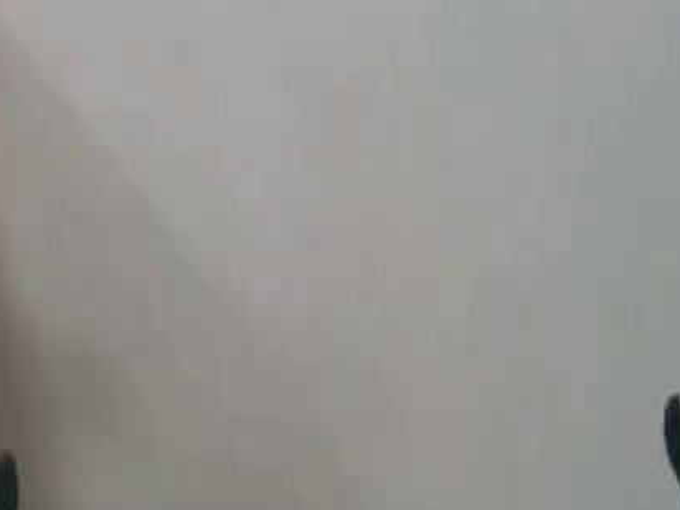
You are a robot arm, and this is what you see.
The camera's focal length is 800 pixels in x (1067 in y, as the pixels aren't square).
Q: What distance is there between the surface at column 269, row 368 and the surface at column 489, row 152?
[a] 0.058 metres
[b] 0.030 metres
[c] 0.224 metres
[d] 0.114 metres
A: c
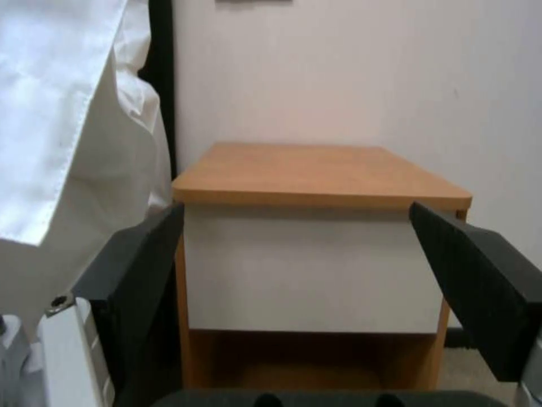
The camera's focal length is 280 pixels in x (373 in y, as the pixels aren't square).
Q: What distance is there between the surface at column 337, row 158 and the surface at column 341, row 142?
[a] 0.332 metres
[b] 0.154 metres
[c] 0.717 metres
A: b
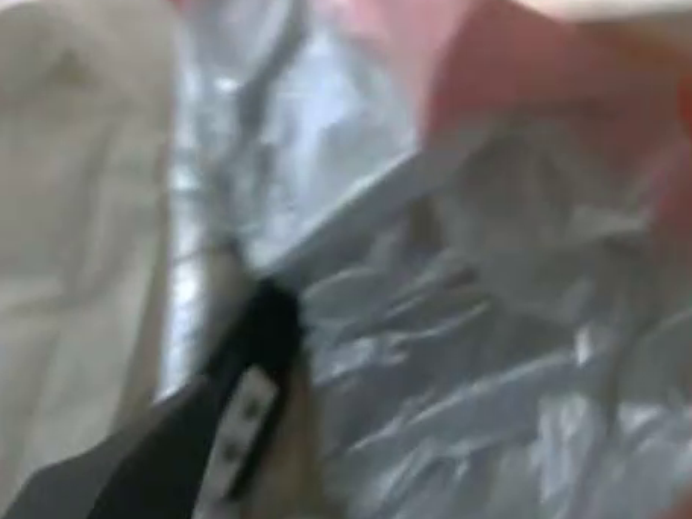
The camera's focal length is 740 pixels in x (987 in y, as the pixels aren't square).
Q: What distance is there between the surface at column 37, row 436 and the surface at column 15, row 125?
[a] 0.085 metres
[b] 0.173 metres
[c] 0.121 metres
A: c
